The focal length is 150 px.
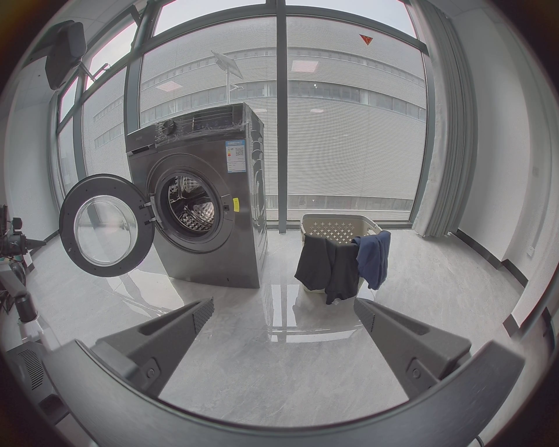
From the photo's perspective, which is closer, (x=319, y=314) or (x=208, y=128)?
(x=208, y=128)

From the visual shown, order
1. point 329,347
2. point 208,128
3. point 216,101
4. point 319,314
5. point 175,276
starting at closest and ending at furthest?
point 208,128
point 329,347
point 319,314
point 175,276
point 216,101

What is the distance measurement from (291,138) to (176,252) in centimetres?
114.2

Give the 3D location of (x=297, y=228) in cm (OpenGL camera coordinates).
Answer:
(16.1, -4.5, -139.4)

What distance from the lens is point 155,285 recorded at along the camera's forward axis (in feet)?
2.424

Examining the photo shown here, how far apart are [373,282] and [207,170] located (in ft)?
2.698

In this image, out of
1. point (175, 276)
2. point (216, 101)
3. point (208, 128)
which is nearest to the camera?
point (208, 128)

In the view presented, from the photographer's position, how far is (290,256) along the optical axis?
1038 mm

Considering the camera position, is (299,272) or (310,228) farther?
(310,228)

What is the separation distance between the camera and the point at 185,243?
659 millimetres

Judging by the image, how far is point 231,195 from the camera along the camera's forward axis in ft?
1.777

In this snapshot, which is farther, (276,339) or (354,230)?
(354,230)

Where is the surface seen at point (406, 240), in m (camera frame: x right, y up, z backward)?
(1.184, -0.162, -1.152)

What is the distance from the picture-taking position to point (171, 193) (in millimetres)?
796

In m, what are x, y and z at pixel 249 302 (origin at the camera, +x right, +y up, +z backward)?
(-0.153, -0.396, -0.698)

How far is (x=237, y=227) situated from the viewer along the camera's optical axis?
1.969 ft

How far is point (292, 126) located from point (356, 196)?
852 mm

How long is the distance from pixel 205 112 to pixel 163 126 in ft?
0.600

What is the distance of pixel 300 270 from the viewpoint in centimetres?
65.8

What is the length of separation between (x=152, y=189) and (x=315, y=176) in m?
1.175

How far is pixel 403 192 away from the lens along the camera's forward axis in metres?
1.303

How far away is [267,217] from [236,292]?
0.784 m

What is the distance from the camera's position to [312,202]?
138.0 centimetres
